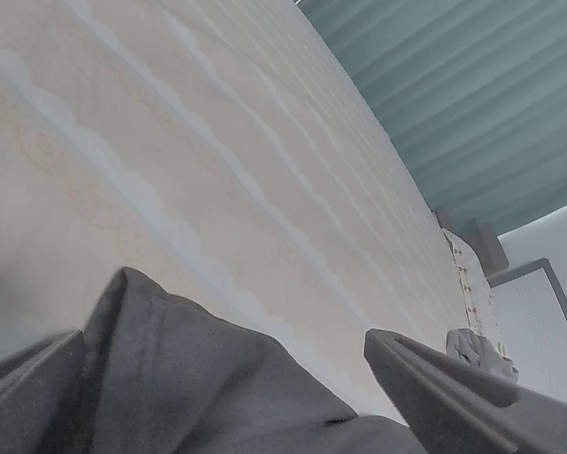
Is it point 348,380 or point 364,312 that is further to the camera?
point 364,312

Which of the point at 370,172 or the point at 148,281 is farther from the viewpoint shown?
the point at 370,172

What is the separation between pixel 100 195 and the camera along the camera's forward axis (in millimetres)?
112

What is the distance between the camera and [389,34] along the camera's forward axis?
3.742 feet

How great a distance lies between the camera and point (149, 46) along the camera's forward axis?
0.561 ft

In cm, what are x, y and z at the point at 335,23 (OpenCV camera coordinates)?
(25.2, -85.4, 114.2)

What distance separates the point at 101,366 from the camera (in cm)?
8.9

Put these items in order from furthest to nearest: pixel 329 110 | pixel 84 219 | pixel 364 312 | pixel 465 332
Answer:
pixel 465 332 > pixel 329 110 > pixel 364 312 > pixel 84 219

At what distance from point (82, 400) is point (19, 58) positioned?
144 mm

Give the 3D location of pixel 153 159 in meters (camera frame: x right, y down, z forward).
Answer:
(-0.066, -0.034, 0.143)

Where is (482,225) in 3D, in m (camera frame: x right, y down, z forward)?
(1.205, 0.015, 1.730)

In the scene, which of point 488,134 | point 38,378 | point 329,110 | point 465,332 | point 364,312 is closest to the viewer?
point 38,378

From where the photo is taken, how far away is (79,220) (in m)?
0.101

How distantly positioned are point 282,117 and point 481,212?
179.2 cm

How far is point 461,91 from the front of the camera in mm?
1247

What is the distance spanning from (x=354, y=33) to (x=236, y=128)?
124.8cm

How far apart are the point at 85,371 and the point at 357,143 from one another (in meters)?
0.553

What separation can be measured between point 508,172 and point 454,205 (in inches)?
13.65

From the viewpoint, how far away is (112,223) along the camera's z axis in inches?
4.44

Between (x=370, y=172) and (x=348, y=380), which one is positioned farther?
(x=370, y=172)

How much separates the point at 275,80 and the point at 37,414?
14.22 inches

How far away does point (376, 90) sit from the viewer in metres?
1.311

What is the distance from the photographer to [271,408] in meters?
0.137
